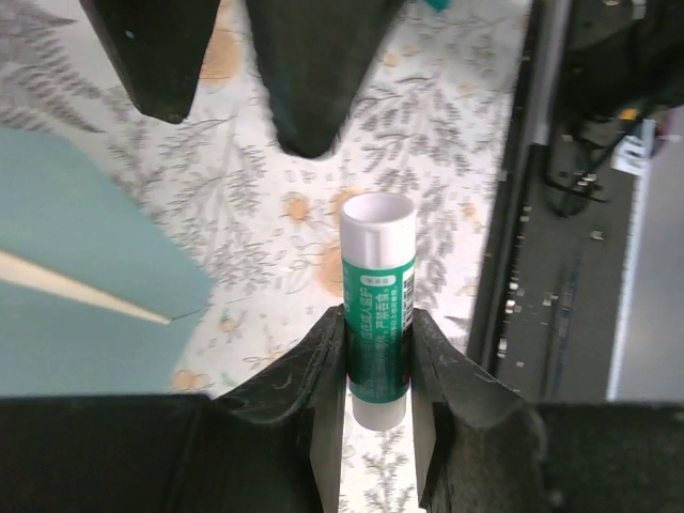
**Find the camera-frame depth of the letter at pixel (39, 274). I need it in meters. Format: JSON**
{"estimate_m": 0.280}

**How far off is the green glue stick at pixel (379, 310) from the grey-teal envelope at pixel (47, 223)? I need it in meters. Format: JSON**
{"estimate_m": 0.245}

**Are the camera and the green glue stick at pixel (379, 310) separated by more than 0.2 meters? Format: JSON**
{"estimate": false}

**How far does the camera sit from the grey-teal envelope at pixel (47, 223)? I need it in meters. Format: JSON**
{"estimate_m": 0.282}

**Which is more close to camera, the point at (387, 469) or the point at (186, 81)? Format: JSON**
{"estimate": "point at (186, 81)"}

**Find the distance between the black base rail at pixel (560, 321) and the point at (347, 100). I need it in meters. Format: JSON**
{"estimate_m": 0.352}

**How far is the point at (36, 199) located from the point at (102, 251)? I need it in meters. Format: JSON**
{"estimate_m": 0.045}

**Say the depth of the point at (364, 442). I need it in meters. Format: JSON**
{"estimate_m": 0.328}

